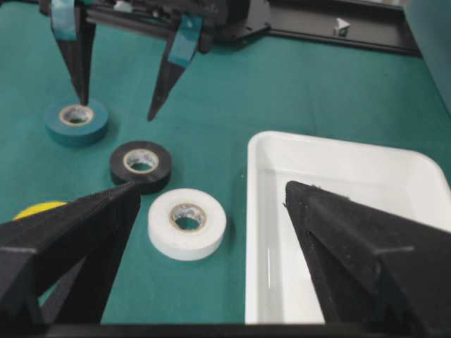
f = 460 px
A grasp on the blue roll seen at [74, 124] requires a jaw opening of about 67 mm.
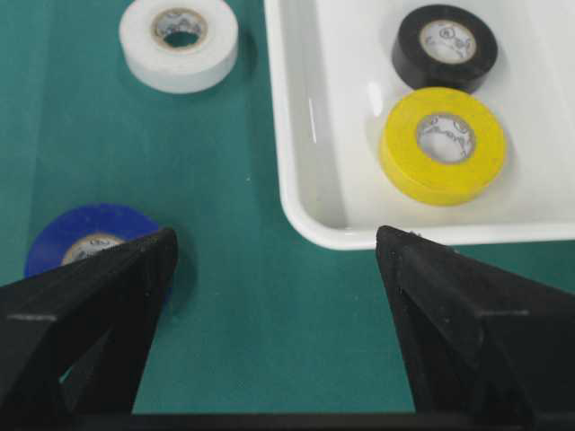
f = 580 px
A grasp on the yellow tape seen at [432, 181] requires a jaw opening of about 72 mm.
